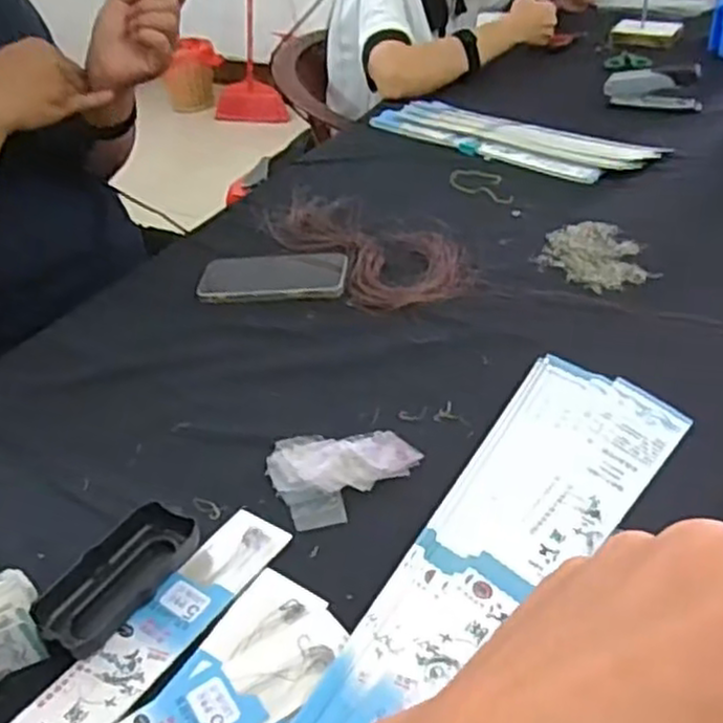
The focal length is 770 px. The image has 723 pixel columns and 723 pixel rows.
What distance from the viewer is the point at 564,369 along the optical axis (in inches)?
24.12

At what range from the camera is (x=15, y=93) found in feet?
2.629

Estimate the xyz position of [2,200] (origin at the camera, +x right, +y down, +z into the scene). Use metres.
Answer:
(-0.455, -0.203, 0.981)

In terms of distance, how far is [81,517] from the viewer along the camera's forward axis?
55.6 cm

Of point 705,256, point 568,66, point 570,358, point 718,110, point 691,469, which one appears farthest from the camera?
point 568,66

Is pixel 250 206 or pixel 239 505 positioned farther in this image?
pixel 250 206

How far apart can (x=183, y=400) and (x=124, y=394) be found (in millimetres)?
59

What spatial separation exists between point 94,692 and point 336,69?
139.2 centimetres

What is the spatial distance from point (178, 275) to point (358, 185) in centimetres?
27.3

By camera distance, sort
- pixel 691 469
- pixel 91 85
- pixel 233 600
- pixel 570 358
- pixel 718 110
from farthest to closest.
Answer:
pixel 718 110
pixel 91 85
pixel 570 358
pixel 691 469
pixel 233 600

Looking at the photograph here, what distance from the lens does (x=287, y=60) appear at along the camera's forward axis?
5.278 feet

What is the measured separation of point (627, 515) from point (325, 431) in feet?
0.763

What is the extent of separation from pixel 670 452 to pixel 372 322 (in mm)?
297

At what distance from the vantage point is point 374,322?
739mm

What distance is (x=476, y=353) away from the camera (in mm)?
673

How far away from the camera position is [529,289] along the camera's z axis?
2.461 feet

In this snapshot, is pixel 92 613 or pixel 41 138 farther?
pixel 41 138

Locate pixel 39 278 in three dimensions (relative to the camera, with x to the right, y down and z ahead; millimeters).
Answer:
(-434, -111, 1036)

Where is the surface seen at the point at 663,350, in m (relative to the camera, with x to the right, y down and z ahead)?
(0.246, -0.008, 0.633)

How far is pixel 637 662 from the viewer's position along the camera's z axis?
0.514ft

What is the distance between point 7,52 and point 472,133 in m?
0.593

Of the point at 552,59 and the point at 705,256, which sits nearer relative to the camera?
the point at 705,256

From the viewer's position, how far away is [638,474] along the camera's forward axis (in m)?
0.541
